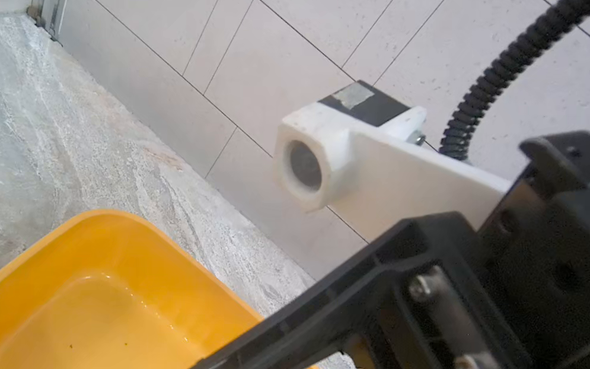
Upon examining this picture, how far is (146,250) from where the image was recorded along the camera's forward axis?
0.297 m

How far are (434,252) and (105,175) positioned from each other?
0.359 metres

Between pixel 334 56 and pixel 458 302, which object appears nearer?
pixel 458 302

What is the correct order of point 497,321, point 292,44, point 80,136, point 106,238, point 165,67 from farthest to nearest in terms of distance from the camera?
point 165,67
point 292,44
point 80,136
point 106,238
point 497,321

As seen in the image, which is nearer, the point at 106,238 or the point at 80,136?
the point at 106,238

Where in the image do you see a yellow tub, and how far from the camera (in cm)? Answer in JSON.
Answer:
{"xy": [91, 347], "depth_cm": 25.8}

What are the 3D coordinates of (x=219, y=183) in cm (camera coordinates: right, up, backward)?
(-11.2, 0.0, -57.8)

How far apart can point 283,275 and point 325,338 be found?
1.152 feet

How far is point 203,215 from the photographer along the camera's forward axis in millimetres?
446

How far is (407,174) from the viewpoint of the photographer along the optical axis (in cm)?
15.6

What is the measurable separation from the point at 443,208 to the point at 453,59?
353mm

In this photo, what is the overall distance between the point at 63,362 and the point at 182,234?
18.6 cm

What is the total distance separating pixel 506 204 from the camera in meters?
0.121

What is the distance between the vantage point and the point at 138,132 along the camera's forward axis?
1.555 feet

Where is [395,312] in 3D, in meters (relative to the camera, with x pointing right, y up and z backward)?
(0.027, -0.034, -0.118)

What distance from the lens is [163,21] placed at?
20.70 inches

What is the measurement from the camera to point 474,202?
14.0 cm

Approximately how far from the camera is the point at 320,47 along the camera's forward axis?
49.4 centimetres
